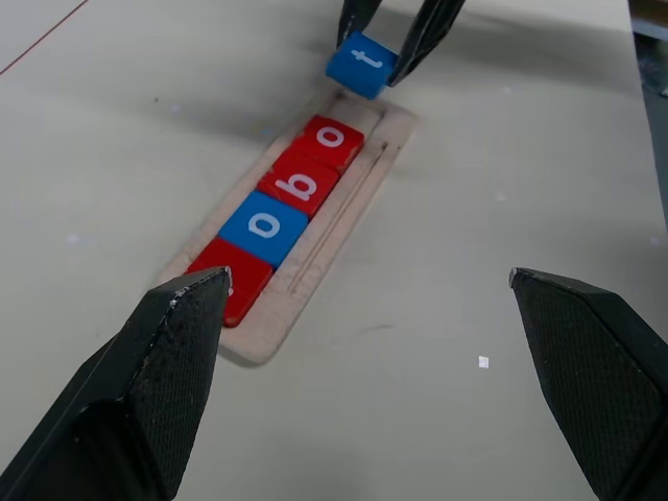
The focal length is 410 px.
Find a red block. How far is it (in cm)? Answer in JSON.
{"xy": [297, 182], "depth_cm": 20.2}
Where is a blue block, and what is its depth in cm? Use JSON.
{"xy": [265, 227], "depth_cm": 18.7}
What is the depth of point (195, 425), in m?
0.079
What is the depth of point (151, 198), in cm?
19.1
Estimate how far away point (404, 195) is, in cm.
21.2
